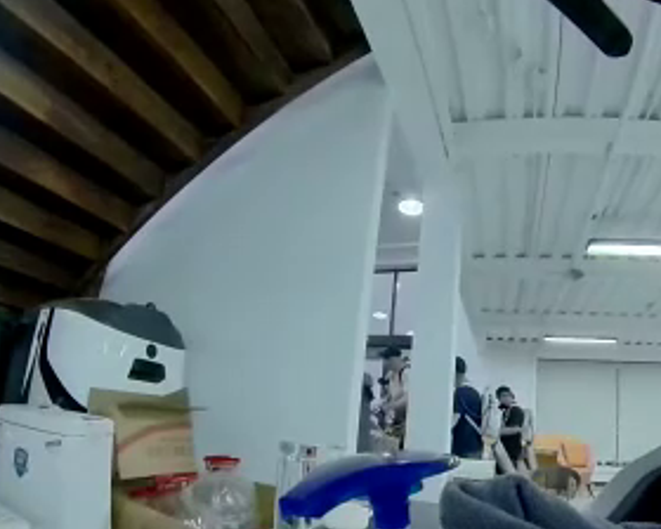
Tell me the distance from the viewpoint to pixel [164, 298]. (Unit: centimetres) Its depth is about 177.6 centimetres.
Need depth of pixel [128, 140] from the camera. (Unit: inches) Its depth is about 68.0 inches.
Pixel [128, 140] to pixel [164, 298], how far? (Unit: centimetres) The distance is about 78.9 centimetres.
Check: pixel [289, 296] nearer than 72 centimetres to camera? No.
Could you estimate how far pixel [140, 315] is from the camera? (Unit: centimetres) I'd say 128.6 centimetres.
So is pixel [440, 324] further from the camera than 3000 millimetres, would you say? No.
